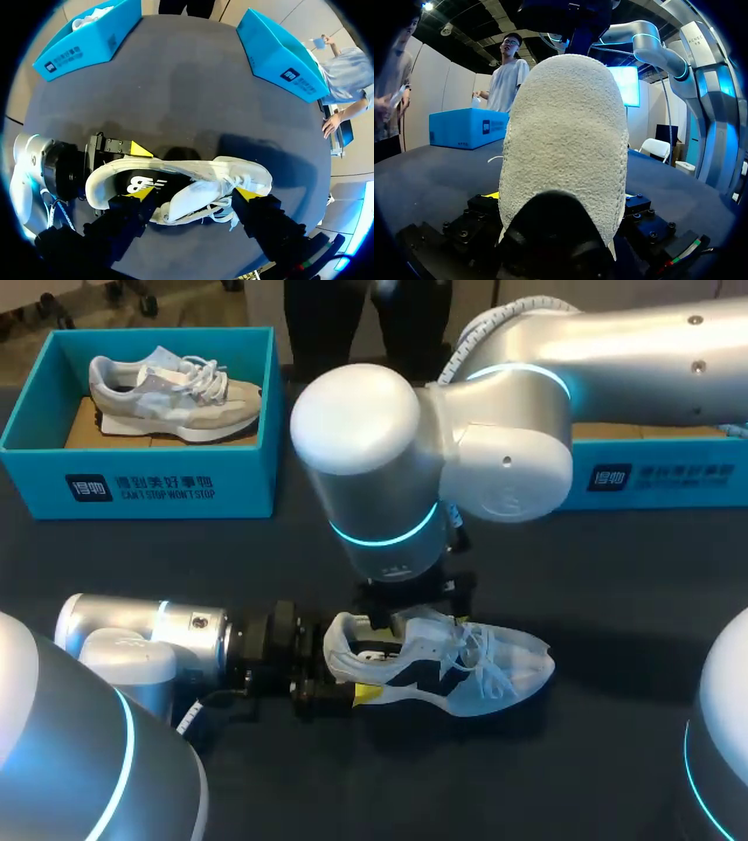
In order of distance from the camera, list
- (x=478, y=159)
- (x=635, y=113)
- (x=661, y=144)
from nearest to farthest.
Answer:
(x=478, y=159), (x=661, y=144), (x=635, y=113)

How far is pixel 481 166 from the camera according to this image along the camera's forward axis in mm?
229

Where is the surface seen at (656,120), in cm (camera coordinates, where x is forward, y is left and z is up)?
(203.0, -205.8, 48.0)

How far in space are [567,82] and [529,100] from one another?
1.9 centimetres

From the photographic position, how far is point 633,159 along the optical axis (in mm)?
350

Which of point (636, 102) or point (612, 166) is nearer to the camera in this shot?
point (612, 166)

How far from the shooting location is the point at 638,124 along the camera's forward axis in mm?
2034

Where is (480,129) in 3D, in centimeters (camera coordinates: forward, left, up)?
(38.3, 29.2, 5.0)

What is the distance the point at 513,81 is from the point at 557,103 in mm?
1052

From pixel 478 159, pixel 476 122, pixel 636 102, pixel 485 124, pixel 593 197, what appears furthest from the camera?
pixel 636 102

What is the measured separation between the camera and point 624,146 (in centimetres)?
5.2

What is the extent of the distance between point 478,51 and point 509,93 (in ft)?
12.910

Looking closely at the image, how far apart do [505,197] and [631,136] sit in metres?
2.466

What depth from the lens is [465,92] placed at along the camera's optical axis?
1.682 metres

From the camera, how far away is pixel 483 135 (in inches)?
16.09

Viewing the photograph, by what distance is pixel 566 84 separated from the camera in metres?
0.049

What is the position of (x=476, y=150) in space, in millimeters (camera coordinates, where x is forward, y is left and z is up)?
(336, 269, -26)

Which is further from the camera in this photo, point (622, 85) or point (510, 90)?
point (622, 85)

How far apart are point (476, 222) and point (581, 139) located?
7.0 cm

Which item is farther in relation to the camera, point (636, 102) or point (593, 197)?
point (636, 102)

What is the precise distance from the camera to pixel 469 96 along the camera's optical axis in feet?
5.959

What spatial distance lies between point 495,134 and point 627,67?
1938mm

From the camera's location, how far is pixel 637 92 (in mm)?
1396
